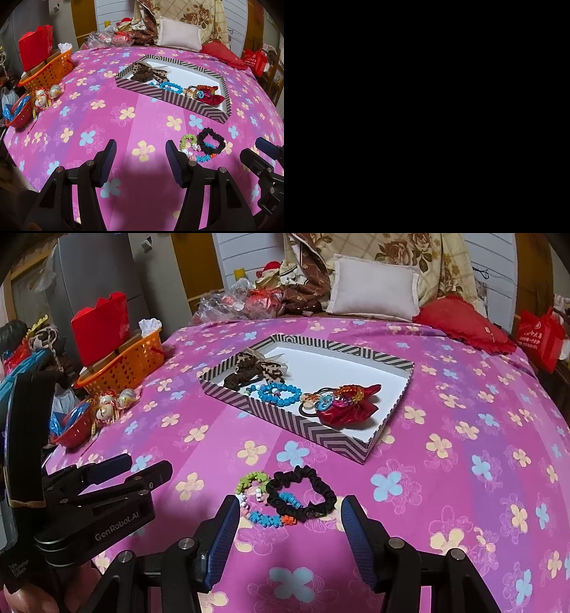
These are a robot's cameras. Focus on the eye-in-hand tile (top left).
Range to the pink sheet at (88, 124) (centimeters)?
23.4 cm, roughly.
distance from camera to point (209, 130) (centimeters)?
19.8 cm, roughly.
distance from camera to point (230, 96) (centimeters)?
Around 29.3 cm.
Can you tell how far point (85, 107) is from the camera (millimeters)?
Its depth is about 272 mm.
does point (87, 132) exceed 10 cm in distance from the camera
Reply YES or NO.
YES.
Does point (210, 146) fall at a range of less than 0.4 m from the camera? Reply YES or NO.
YES.
